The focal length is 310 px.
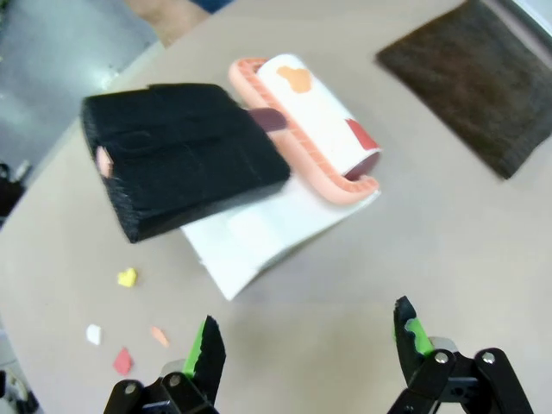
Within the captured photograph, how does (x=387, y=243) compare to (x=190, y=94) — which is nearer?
(x=190, y=94)

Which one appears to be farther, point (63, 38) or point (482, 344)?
point (63, 38)

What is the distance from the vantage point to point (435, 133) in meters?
0.240

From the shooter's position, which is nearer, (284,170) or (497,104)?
(284,170)

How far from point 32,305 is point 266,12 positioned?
1.410 ft

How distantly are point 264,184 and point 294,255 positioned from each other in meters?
0.108

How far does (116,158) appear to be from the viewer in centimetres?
11.6

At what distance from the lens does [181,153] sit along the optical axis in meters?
0.132

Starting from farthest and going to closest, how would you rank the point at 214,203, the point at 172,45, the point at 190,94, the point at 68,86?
1. the point at 68,86
2. the point at 172,45
3. the point at 190,94
4. the point at 214,203

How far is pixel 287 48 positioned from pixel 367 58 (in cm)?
7.8

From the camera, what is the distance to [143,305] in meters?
0.257

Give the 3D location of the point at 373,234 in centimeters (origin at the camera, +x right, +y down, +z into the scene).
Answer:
(7.6, 1.8, 23.6)

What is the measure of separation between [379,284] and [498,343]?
12.8 centimetres

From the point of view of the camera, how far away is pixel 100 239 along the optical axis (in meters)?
0.275

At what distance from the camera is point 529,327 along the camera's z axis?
7.82 inches

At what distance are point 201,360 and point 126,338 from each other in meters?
0.204

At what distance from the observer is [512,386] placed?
0.200 feet

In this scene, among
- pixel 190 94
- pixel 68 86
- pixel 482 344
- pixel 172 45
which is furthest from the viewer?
pixel 68 86

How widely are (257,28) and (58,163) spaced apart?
27.2 centimetres

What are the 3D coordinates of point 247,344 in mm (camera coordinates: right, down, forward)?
(-24, 108, 238)

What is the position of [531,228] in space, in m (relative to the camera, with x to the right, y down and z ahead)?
(0.227, 0.015, 0.212)

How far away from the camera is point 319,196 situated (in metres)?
0.192

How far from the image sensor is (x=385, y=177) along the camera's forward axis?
24.2 centimetres
